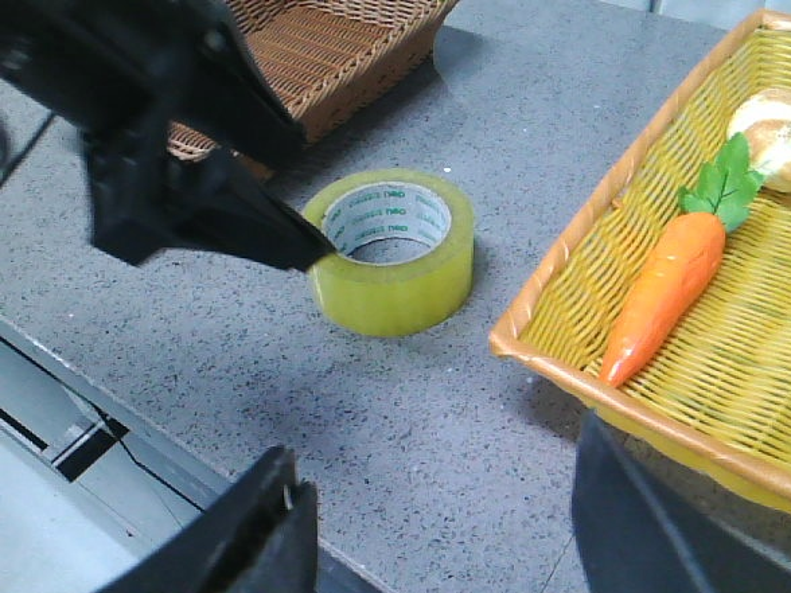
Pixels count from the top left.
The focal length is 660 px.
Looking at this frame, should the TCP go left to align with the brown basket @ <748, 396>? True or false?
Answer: false
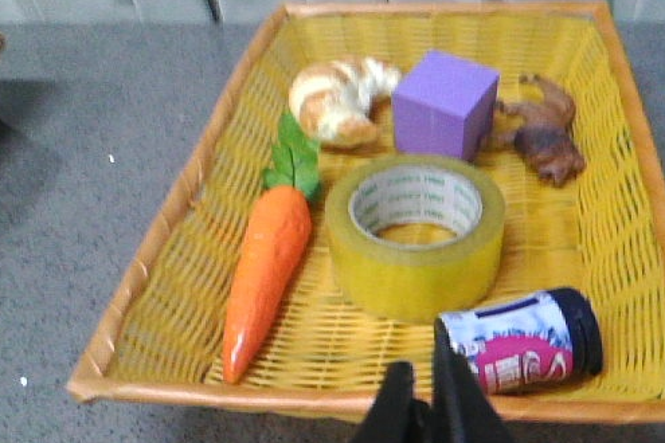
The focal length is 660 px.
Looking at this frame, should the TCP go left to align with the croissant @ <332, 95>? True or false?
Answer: true
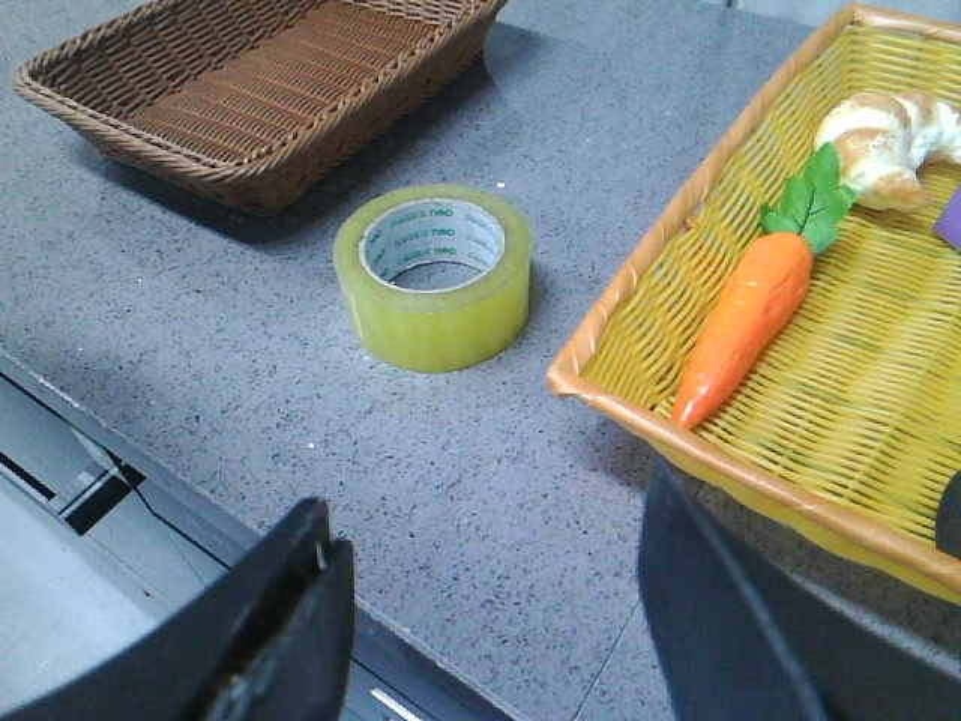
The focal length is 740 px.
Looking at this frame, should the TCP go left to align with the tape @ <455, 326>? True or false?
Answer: true
